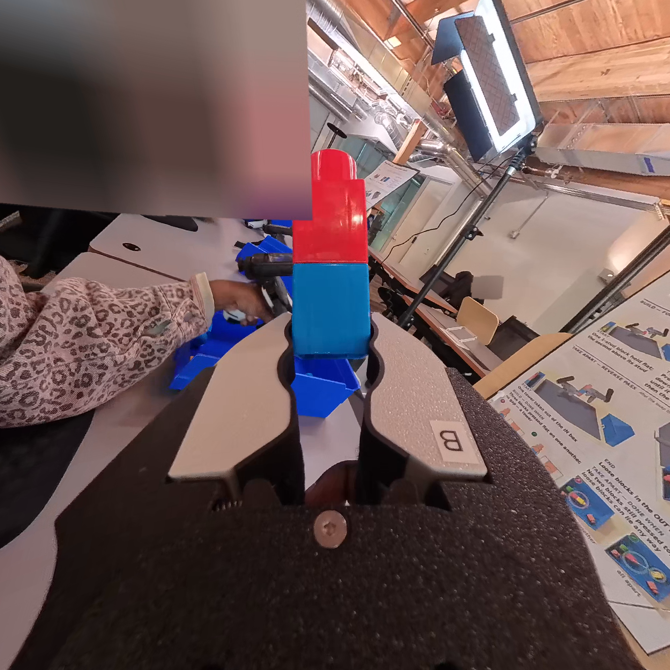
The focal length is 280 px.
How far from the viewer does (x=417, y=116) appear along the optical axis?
435.3cm

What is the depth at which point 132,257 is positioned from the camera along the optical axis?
2.074ft

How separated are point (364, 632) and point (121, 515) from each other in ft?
0.160

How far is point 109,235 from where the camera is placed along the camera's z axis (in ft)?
2.138

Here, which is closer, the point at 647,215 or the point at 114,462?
the point at 114,462

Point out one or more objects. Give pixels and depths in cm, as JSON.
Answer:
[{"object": "red block", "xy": [332, 221], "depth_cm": 11.7}, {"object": "glowing panel lamp", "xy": [496, 83], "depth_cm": 58.4}]

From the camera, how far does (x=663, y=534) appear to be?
0.965ft

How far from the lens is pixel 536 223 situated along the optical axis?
15.412ft

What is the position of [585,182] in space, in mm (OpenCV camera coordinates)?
(3099, -1882, 3474)

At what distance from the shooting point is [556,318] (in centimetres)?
422.1

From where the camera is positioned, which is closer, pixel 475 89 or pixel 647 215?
pixel 475 89

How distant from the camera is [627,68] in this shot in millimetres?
2505

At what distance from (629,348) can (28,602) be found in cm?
67.7

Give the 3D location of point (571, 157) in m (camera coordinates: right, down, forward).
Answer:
(2.547, -1.905, 3.024)

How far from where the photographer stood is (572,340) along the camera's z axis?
1.406 feet

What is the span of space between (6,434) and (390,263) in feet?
10.482

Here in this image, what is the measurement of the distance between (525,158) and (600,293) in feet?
2.982

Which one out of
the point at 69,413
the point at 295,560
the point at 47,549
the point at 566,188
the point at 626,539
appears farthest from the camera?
the point at 566,188
